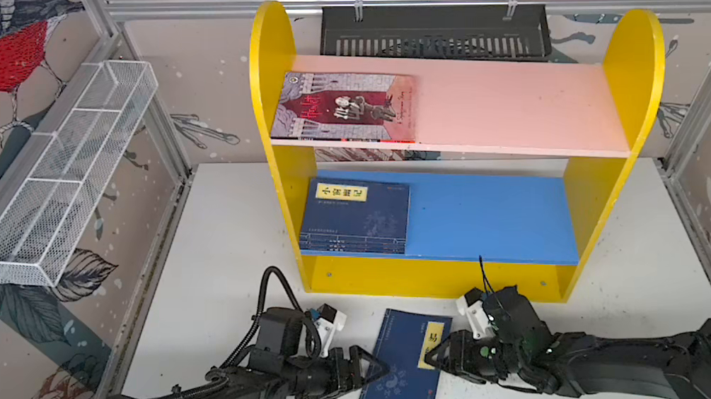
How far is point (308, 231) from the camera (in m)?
0.893
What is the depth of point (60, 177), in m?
0.784
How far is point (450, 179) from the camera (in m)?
1.005
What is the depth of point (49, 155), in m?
0.768
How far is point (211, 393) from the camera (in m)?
0.576
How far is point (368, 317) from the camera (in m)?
0.976
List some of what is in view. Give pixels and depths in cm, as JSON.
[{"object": "red illustrated book", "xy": [313, 105], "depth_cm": 73.3}, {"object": "white wire mesh basket", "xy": [40, 231], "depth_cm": 72.2}, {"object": "black mesh tray", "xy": [382, 32], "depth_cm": 96.5}]
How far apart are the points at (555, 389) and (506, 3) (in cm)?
65.2
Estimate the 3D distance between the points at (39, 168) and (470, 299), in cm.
68.2
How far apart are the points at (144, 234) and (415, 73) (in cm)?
75.3
